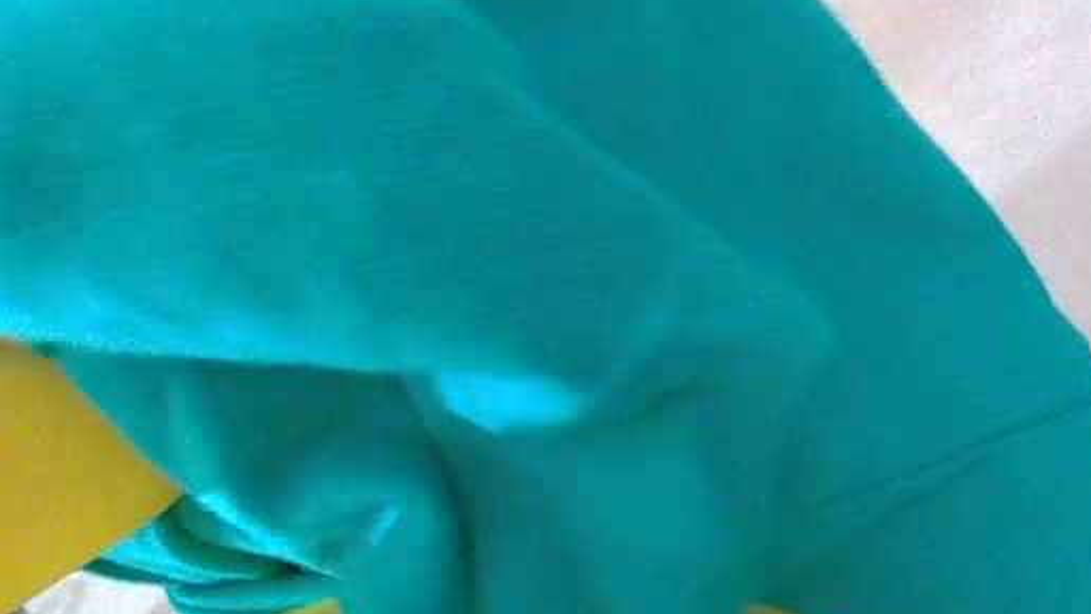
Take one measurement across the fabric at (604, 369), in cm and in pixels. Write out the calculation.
Real size: about 7.2 cm
Edge pixels: (339, 596), (905, 114)
Apparent size = sqrt((905 - 339)^2 + (596 - 114)^2) = 743 px
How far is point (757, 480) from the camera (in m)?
0.074
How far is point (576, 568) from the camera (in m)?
0.065
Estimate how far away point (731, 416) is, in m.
0.071
